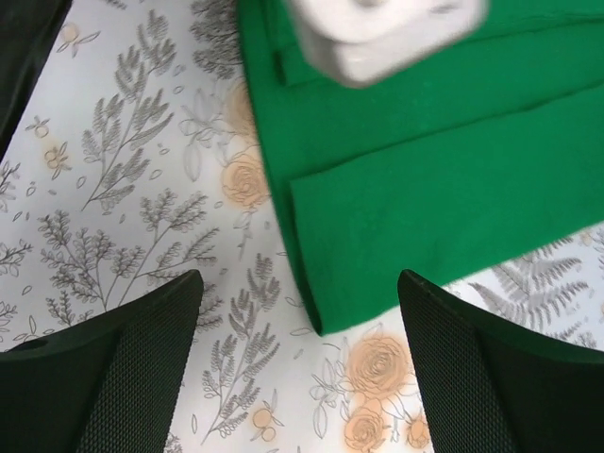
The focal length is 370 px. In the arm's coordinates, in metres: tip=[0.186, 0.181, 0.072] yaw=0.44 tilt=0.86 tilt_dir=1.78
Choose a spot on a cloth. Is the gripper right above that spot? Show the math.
Cloth: at (406, 172)
Going straight down, the gripper lands at: (270, 259)
Offset right in the image: about 0.083 m
Offset up in the image: about 0.053 m
Image right, in the arm's axes = (cos(yaw), sin(yaw)) = (cos(0.44), sin(0.44)) = (0.905, 0.426)
Image up, in the arm's axes = (-sin(yaw), cos(yaw)) = (-0.426, 0.905)
Move = offset right * image right + offset up * image up = 0.083 * (0.905, 0.426) + 0.053 * (-0.426, 0.905) = (0.053, 0.083) m
New position = tip + move = (0.186, 0.181) + (0.053, 0.083) = (0.239, 0.264) m
Length of the move = sqrt(0.053^2 + 0.083^2) = 0.098 m
Lined up (within 0.02 m)? 0.098 >= 0.02, so no
